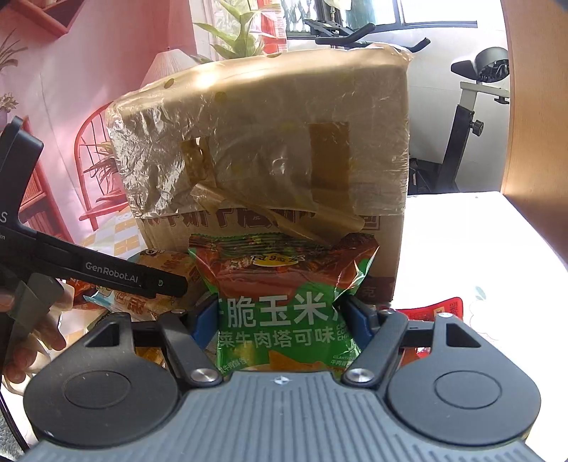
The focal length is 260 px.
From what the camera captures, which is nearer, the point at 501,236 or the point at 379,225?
the point at 379,225

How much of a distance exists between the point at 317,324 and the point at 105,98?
3.035 ft

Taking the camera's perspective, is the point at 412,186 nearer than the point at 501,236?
No

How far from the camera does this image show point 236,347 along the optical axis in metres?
0.108

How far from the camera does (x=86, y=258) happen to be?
0.390 ft

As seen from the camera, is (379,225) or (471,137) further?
(471,137)

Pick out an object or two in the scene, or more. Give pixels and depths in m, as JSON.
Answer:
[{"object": "green corn-chip bag", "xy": [284, 305], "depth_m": 0.112}]

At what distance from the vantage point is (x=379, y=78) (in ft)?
0.456

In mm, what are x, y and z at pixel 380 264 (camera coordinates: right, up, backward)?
(84, -26, -216)

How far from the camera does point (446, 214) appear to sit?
1.198 ft

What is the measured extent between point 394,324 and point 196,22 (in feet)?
3.381

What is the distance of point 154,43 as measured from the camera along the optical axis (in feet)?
2.088

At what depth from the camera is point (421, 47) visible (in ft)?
2.608

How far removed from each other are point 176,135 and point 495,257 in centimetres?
38.2

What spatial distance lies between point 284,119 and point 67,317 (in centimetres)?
38.2

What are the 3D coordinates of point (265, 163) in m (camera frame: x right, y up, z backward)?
(-0.013, 0.054, -0.194)

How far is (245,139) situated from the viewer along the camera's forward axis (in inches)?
7.38

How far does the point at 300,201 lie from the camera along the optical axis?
200mm
